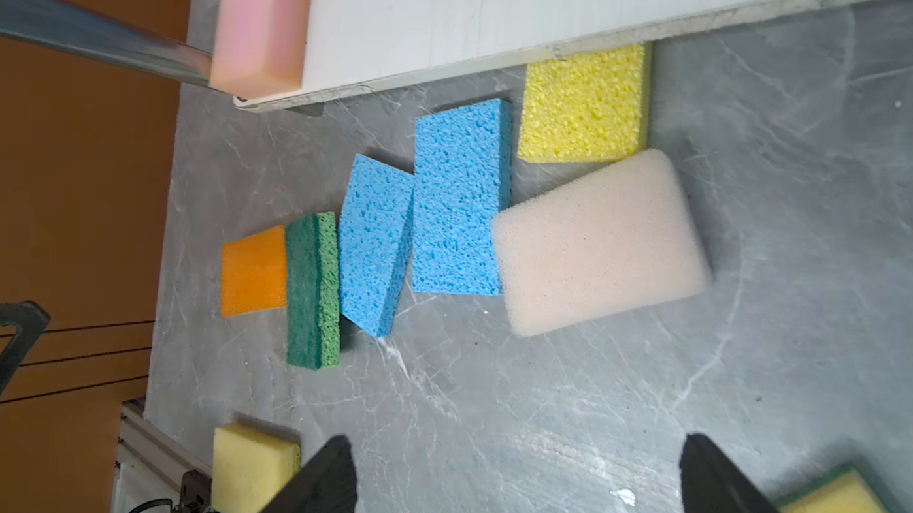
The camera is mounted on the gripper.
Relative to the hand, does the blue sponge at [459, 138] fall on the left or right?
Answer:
Going by the photo, left.
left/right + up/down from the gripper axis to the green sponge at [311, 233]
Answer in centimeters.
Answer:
The in-plane displacement from the gripper axis to the green sponge at [311, 233] amounts to 16.1 centimeters left and 9.1 centimeters down.
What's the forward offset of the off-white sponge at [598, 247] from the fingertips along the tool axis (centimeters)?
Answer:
About 13.7 centimeters.
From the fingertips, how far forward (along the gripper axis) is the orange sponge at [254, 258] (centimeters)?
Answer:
Roughly 29.9 centimeters.
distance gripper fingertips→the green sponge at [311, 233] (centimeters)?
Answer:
About 31.0 centimeters.
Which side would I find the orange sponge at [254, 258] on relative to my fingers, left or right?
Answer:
Left, judging by the image.
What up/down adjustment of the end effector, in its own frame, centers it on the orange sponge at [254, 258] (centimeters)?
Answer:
The gripper's vertical error to the orange sponge at [254, 258], expressed in its own frame, is 14.6 centimeters down.
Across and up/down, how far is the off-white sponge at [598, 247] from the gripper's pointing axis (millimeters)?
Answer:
The gripper should go 46 millimeters right and 35 millimeters down.
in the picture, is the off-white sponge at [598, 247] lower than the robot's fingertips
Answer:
No.
